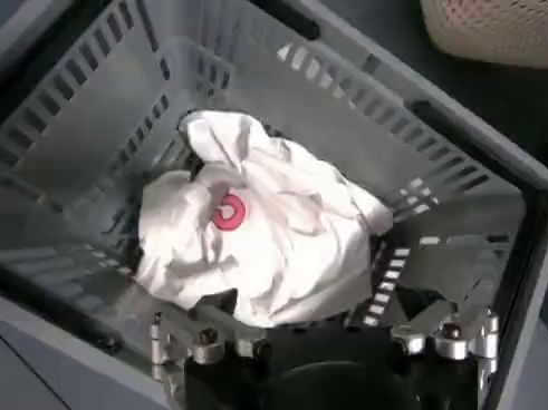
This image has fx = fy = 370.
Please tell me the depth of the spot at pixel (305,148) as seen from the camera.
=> Approx. 486 mm.
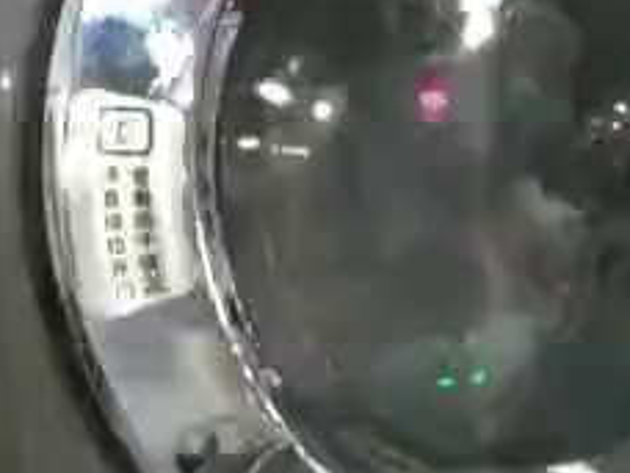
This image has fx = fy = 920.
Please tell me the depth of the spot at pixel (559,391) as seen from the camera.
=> Approx. 582 mm.
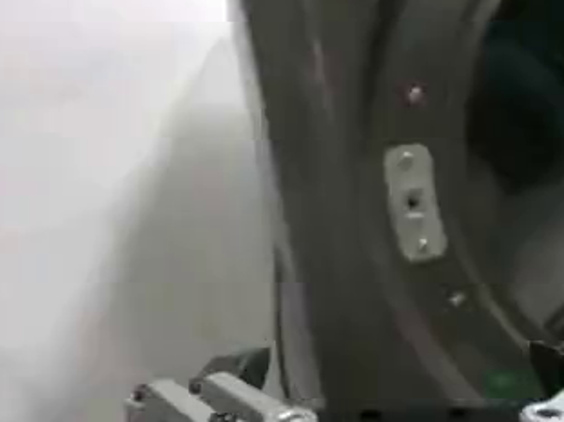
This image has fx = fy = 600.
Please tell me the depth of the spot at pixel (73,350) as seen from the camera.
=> Approx. 1192 mm.
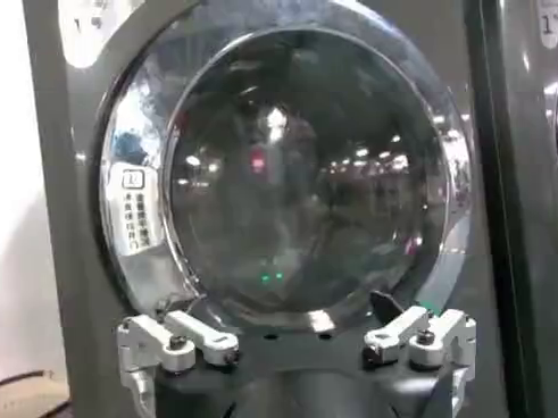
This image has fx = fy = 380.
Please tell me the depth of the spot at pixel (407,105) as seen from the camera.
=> Approx. 593 mm.
